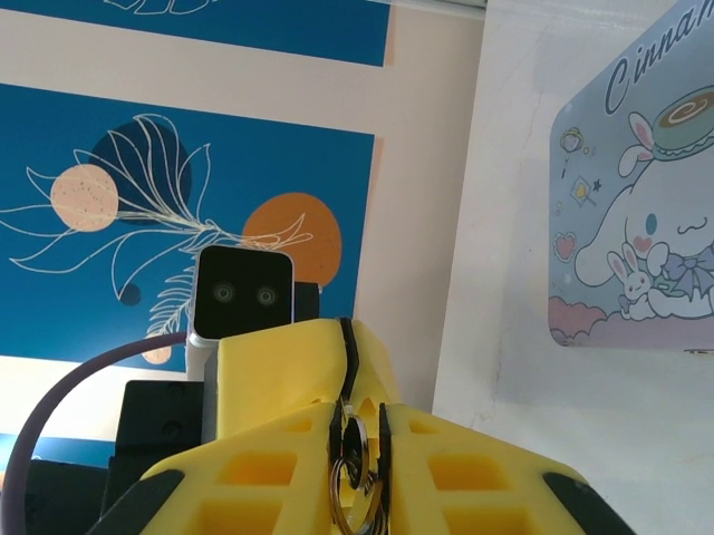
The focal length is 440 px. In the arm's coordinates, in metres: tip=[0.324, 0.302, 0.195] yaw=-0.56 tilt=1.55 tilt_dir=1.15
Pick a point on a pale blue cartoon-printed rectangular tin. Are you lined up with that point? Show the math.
Pale blue cartoon-printed rectangular tin: pixel (633, 139)
Going straight down, the gripper lands at: (361, 424)
Offset right in the picture ~ 0.040 m
Offset up in the picture ~ 0.119 m
Picture right, in the arm's axes = (cos(yaw), sin(yaw)) = (cos(-0.56), sin(-0.56)) = (0.847, -0.531)
Picture up, in the arm's axes = (-sin(yaw), cos(yaw)) = (0.531, 0.847)
Move = offset right * picture right + offset up * picture up = 0.040 * (0.847, -0.531) + 0.119 * (0.531, 0.847) = (0.097, 0.080) m
Target = tip + move = (0.324, 0.302) + (0.097, 0.080) = (0.421, 0.382) m
Distance to move = sqrt(0.097**2 + 0.080**2) = 0.126 m
Lined up (within 0.02 m)? 0.126 >= 0.02, so no
